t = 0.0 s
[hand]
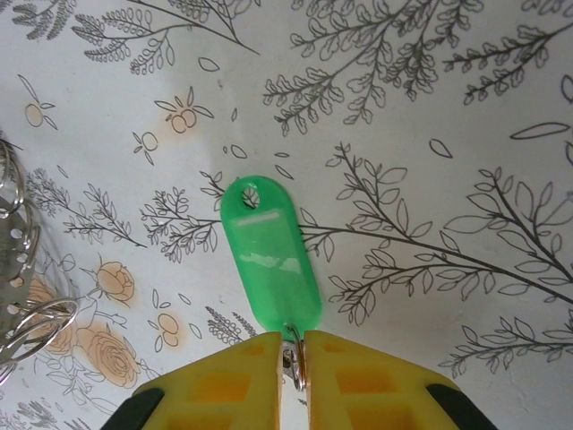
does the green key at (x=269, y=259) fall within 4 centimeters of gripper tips yes
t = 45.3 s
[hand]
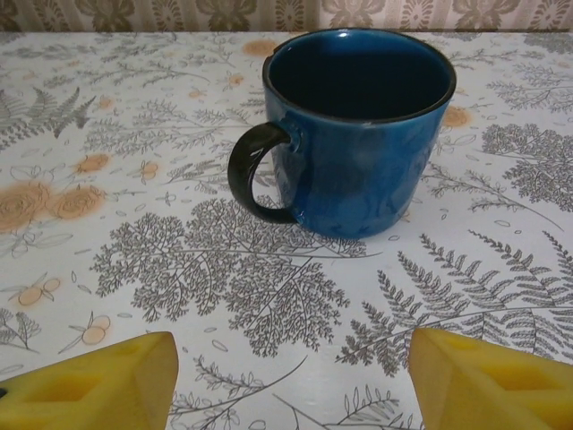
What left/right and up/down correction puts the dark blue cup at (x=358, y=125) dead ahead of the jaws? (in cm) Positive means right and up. +2.6, +4.6
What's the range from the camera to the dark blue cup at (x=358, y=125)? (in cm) 13.5
